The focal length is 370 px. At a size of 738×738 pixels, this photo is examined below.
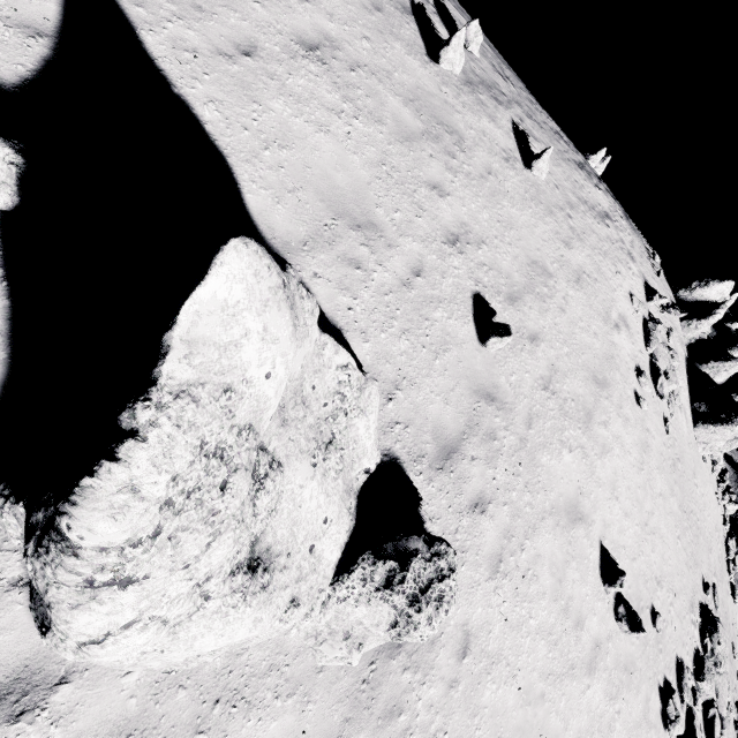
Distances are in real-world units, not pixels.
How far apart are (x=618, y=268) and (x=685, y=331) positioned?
11.3 meters

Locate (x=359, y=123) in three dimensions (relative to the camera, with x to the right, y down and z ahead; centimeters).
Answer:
(-17, -433, 652)

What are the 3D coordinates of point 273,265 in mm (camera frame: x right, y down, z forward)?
(-574, -623, 2227)

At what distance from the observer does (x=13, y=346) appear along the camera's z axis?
3209 millimetres

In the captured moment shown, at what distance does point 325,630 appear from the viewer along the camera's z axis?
4.18m

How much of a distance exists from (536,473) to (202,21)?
31.1 ft

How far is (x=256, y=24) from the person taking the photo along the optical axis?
18.5ft

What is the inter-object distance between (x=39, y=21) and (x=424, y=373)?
20.4 feet

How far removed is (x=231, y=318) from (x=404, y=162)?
6348 mm

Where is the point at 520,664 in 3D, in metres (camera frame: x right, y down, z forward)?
(2.59, 5.04, 6.29)

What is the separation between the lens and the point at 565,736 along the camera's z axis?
6.77m

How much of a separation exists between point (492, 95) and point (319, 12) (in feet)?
19.9

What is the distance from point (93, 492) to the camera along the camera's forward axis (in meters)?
1.69

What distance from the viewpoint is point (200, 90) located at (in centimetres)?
479

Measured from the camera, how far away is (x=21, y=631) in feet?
9.46

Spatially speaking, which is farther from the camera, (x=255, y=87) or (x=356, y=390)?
(x=255, y=87)

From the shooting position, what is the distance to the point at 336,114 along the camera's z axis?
621 centimetres

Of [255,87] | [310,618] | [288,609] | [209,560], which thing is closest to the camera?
[209,560]

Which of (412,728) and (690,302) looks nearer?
(412,728)

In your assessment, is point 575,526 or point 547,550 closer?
point 547,550

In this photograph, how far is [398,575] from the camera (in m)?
4.36

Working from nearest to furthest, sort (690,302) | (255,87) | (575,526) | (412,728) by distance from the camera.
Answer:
(412,728), (255,87), (575,526), (690,302)

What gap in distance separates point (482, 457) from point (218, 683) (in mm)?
4977
